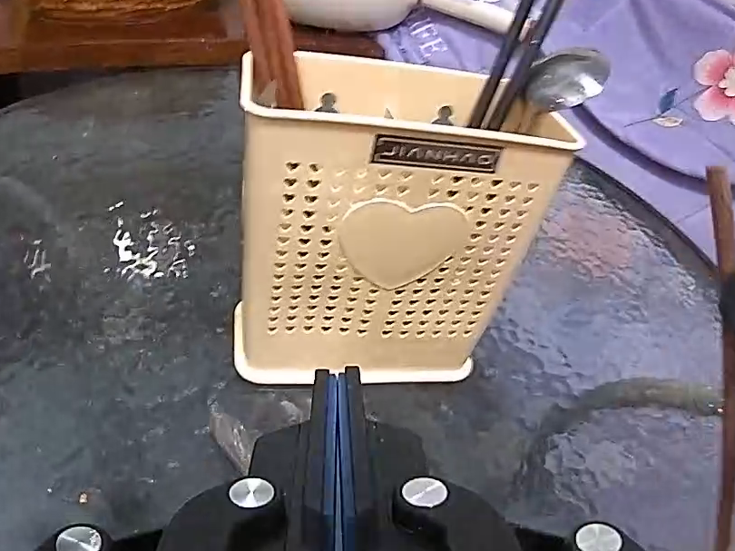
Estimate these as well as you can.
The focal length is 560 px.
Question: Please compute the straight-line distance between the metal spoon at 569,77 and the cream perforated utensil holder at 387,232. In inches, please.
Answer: 4.7 inches.

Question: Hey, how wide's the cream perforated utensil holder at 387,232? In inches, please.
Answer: 5.1 inches.

